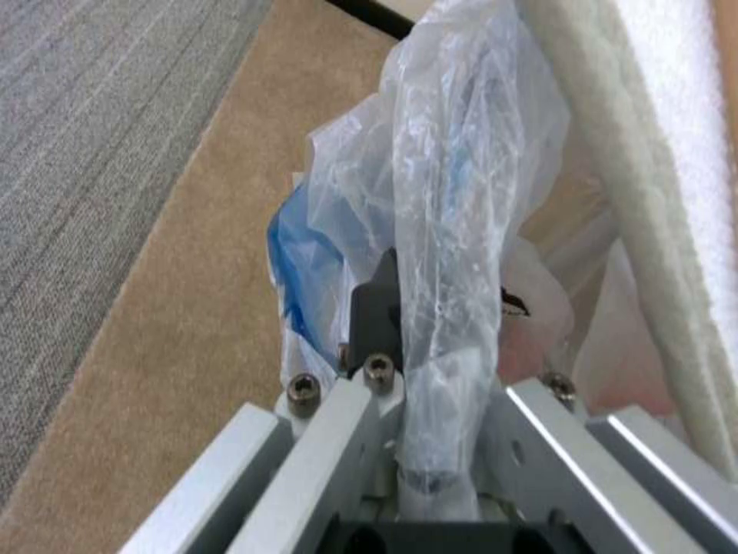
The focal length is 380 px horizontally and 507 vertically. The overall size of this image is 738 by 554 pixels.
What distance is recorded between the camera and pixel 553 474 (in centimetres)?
7.6

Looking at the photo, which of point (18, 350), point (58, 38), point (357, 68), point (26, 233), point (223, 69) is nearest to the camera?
point (18, 350)

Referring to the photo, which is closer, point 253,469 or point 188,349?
point 253,469

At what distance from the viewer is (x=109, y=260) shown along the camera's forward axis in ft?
1.632

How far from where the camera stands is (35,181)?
0.515 meters

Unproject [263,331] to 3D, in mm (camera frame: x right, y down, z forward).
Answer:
(-146, 53, 520)

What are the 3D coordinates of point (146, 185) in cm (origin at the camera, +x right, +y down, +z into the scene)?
(-33.7, -10.8, 56.5)

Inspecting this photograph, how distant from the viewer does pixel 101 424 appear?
412 millimetres

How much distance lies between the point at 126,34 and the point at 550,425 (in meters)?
0.814

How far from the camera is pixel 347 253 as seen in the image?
0.164 metres

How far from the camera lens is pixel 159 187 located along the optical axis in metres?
0.571

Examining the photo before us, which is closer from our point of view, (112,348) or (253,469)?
(253,469)

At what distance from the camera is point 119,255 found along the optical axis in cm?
50.5

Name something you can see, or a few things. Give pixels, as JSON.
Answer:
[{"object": "white slipper", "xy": [661, 155]}]

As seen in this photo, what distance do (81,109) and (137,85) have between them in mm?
96

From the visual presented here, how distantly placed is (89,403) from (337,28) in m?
0.739

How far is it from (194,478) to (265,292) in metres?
0.492

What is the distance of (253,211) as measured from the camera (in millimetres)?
604
